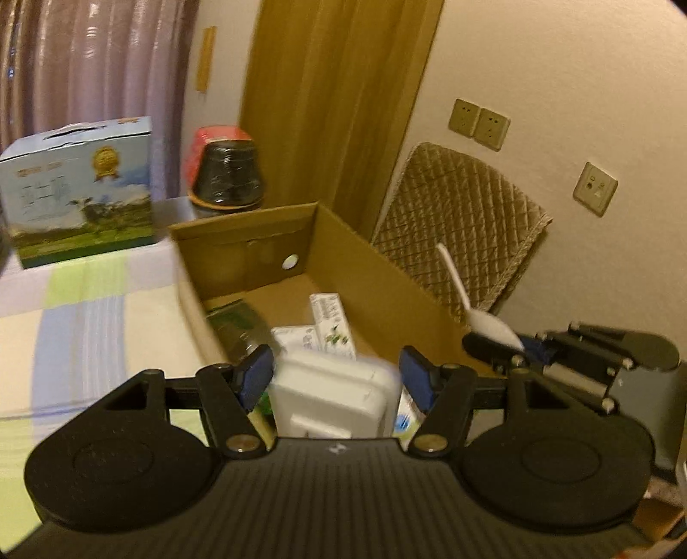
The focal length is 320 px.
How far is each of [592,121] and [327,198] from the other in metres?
0.715

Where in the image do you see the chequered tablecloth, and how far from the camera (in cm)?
[86, 327], 32.3 cm

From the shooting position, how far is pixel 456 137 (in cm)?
75.5

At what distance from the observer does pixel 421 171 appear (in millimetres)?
803

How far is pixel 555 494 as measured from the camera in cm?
3.7

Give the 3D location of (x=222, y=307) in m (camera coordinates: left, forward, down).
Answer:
(0.151, 0.396, 0.044)

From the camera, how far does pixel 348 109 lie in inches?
28.90

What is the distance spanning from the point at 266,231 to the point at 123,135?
0.853 feet

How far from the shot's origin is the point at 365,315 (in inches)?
16.77

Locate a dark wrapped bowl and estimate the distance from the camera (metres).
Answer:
(226, 176), 0.447 metres

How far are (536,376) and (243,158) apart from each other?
468mm

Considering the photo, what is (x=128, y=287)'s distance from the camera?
0.399 m

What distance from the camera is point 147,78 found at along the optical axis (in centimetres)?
95.5

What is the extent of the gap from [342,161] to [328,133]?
0.330 ft

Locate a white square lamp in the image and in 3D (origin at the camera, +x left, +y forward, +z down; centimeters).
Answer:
[331, 400], at (0.3, 11.9, 4.9)

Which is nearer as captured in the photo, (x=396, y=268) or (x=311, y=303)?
(x=396, y=268)

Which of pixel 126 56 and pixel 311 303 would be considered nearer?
pixel 311 303

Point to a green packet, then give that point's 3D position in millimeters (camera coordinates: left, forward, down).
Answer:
(236, 322), at (117, 351, 56)

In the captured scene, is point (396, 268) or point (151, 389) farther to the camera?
point (396, 268)

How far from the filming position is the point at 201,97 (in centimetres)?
84.0

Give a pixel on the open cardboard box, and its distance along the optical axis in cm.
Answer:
(240, 223), 37.9 cm

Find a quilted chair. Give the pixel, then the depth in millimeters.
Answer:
(464, 223), 726 millimeters

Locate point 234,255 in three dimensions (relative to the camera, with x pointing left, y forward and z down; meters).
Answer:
(0.135, 0.401, -0.024)
